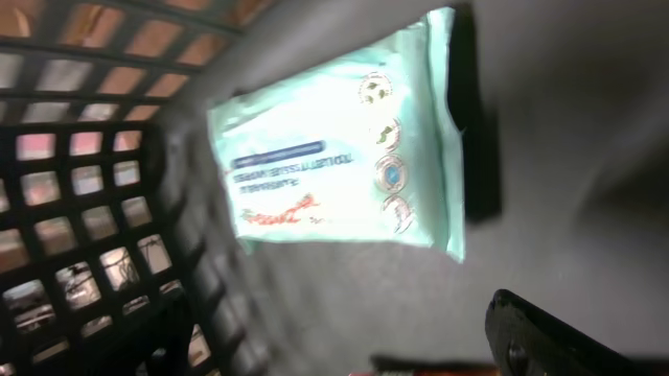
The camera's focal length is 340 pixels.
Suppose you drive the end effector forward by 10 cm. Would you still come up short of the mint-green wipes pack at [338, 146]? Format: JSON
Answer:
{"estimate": false}
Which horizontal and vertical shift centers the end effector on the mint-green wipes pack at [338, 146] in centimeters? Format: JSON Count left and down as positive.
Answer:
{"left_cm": -0.1, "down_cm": -2.9}
